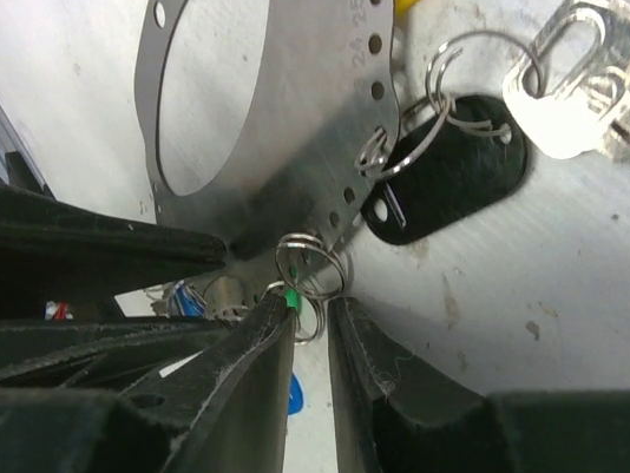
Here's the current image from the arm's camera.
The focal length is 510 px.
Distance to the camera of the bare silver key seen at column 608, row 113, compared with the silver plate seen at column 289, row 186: closer.
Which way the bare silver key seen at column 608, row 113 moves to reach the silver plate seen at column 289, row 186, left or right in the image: left.
